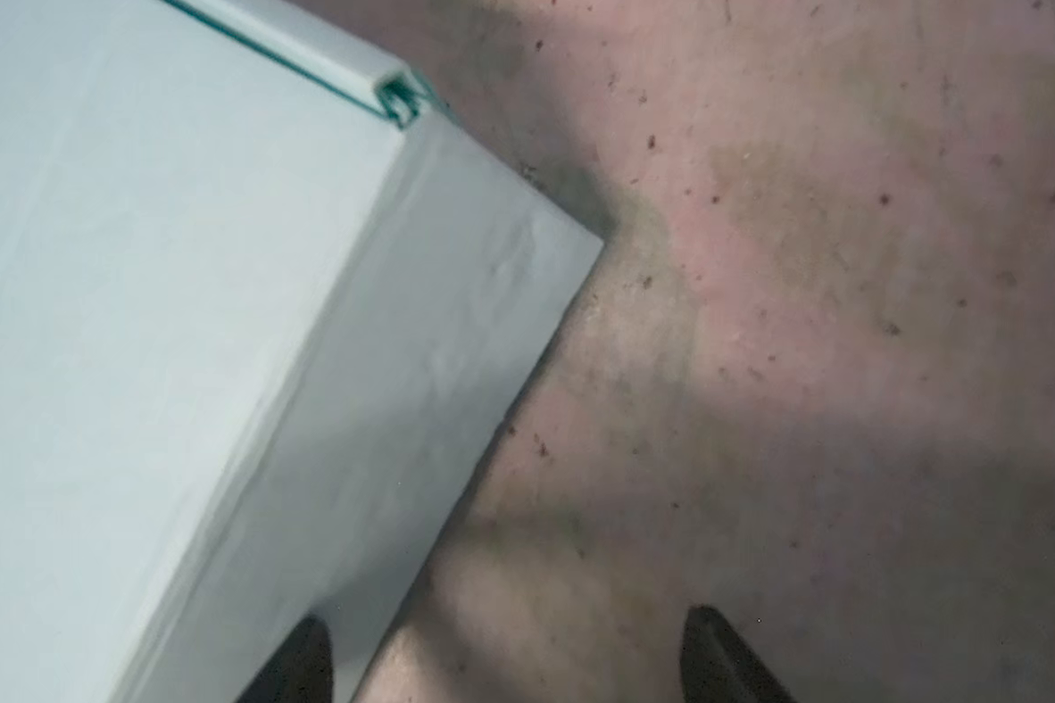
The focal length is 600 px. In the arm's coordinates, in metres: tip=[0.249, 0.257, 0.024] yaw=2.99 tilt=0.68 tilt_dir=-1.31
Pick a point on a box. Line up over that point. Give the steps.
Box: at (70, 295)
Going straight down, the gripper lands at: (511, 618)
Offset right in the picture: about -0.055 m
Offset up in the picture: about 0.049 m
Picture right, in the arm's axes = (cos(yaw), sin(yaw)) = (cos(2.99), sin(2.99)) = (-0.989, 0.151)
Picture up, in the arm's axes = (-sin(yaw), cos(yaw)) = (-0.151, -0.989)
Move = offset right * picture right + offset up * picture up = -0.055 * (-0.989, 0.151) + 0.049 * (-0.151, -0.989) = (0.047, -0.057) m
New position = tip + move = (0.249, 0.257) + (0.047, -0.057) = (0.296, 0.200) m
Distance to move = sqrt(0.047^2 + (-0.057)^2) = 0.074 m
Lined up before the move (within 0.02 m)? 0.074 >= 0.02, so no
